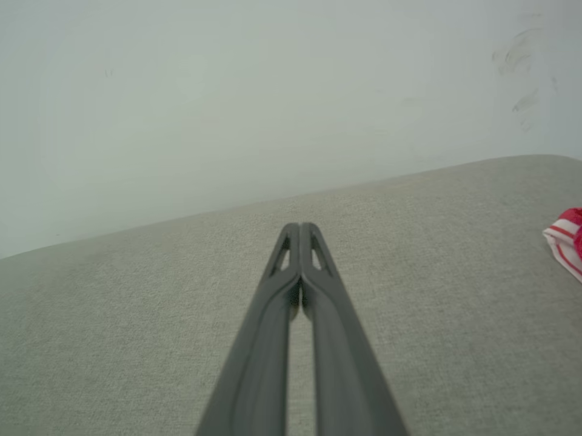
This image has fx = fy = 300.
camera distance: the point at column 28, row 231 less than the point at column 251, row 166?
No
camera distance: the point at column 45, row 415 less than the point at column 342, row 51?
Yes
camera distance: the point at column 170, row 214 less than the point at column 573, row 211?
No
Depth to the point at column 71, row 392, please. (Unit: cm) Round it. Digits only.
24
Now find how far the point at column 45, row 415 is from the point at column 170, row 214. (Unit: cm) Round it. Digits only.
52
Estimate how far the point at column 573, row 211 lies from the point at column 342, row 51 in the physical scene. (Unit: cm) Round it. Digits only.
43
